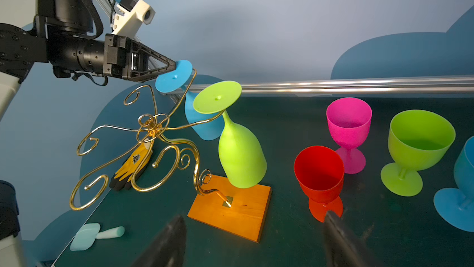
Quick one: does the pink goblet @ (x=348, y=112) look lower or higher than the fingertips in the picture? The pink goblet @ (x=348, y=112) is higher in the picture.
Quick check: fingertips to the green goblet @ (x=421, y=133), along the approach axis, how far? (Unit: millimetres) In the pointing direction, the distance still to close between the jaws and the green goblet @ (x=421, y=133) is 235 millimetres.
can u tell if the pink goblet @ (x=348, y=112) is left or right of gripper To bring the tool in line with the pink goblet @ (x=348, y=112), nudge it right.
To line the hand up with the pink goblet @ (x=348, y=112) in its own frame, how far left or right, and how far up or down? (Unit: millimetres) In the gripper frame, pointing the fingers straight at the pink goblet @ (x=348, y=112) calls for a shift of 225 millimetres to the right and 100 millimetres down.
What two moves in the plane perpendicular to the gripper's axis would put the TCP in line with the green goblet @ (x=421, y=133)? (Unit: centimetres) To line the gripper up with the green goblet @ (x=421, y=133) in its own frame, it should move 32.3 centimetres to the right and 10.1 centimetres down.
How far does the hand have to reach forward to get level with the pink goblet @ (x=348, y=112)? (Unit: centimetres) In the pointing direction, the distance still to close between the jaws and the pink goblet @ (x=348, y=112) is 31.9 centimetres.
